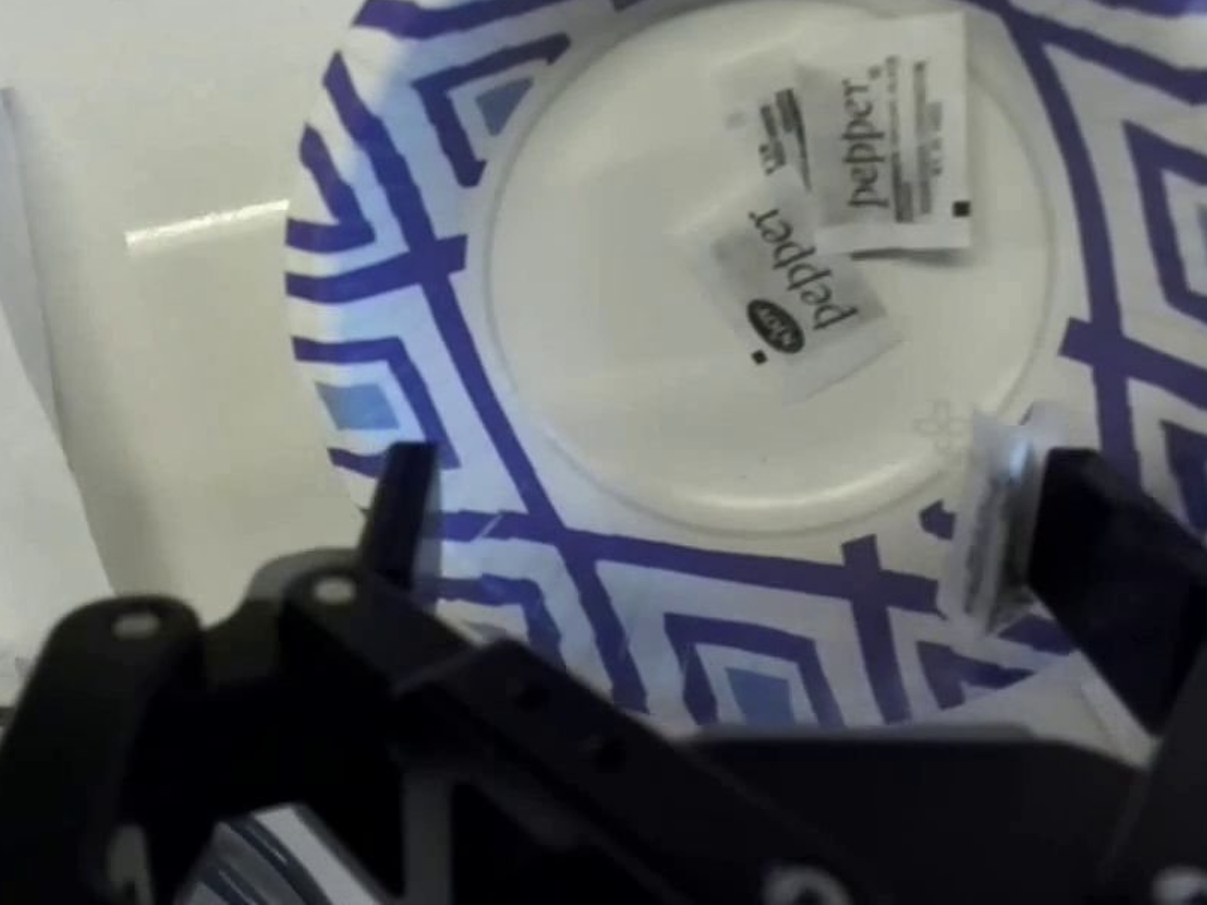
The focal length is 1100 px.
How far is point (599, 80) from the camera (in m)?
0.190
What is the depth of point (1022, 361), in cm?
19.0
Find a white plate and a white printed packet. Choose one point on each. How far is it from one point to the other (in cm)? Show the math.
White plate: pixel (701, 525), depth: about 21.0 cm
White printed packet: pixel (794, 300), depth: about 19.5 cm
Offset in the image plane: about 4.4 cm
Depth offset = 21.0 - 19.5 = 1.5 cm
Distance = sqrt(offset in the image plane^2 + depth offset^2) = sqrt(4.4^2 + 1.5^2) = 4.6 cm
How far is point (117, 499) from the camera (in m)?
0.243
